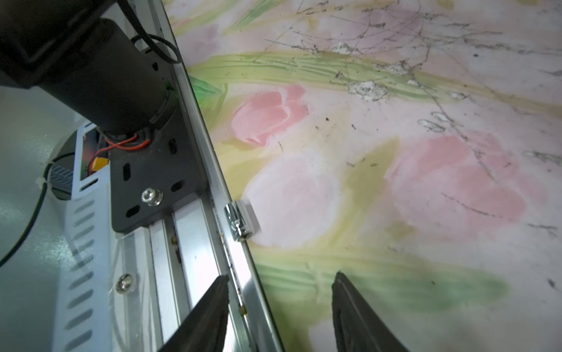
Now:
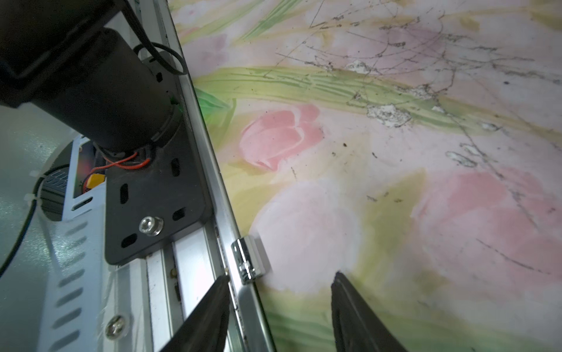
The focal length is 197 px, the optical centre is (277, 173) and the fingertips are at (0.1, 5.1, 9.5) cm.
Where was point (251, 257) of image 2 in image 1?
[242, 218]
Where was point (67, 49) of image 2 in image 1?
[70, 37]
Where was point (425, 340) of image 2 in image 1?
[393, 278]
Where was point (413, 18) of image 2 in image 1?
out of view
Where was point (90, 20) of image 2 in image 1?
[89, 9]
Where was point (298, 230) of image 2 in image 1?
[284, 195]
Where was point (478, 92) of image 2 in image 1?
[449, 65]
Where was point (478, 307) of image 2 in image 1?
[439, 249]
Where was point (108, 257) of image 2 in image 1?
[115, 226]
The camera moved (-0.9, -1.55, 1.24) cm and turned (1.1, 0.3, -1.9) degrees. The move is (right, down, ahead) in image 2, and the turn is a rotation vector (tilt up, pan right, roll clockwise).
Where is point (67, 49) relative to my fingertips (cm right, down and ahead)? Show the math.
Same point in image 1: (70, 37)
Lens distortion: small, but non-square pixels can throw off triangulation
Depth by eye ≈ 9.9 cm
Right of the camera ≈ -10.6 cm
Down from the camera ≈ -5.8 cm
Offset = (right, down, depth) - fingertips = (-10.6, -5.8, 9.9) - (0.1, 5.1, 9.5) = (-10.7, -10.9, 0.4) cm
Would closing now pinch that exact spot? no
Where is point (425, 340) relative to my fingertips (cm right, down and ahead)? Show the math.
Same point in image 1: (393, 278)
Lens distortion: small
Corrected for the turn = (393, 278) rotated by (-1.1, -0.3, 1.9) degrees = (389, 286)
Disparity in y = 286 - 340 = -54 px
Pixels from centre = 286 - 173 = 113 px
Depth = (focal length * move down - pixels from centre * move ahead) / disparity = (197 * (-1.55) - 113 * 1.24) / (-54) = (-305.35 - 140.12) / (-54) = -445.47 / (-54) = 8.2 cm
Right of the camera ≈ 6.2 cm
Down from the camera ≈ 6.5 cm
Offset = (right, down, depth) - fingertips = (6.2, 6.5, 8.2) - (0.1, 5.1, 9.5) = (6.1, 1.4, -1.3) cm
Would closing now pinch that exact spot? no
